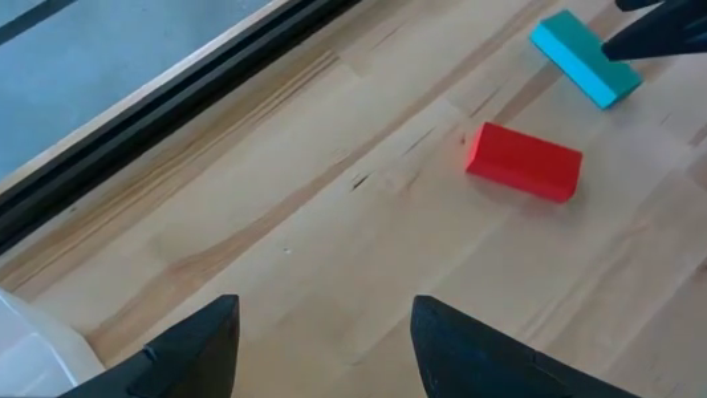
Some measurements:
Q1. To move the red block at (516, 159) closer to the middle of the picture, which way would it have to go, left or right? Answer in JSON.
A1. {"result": "left"}

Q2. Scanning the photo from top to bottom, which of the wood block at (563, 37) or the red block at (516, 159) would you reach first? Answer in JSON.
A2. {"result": "the wood block"}

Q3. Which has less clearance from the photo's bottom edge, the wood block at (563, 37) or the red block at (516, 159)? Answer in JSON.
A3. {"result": "the red block"}

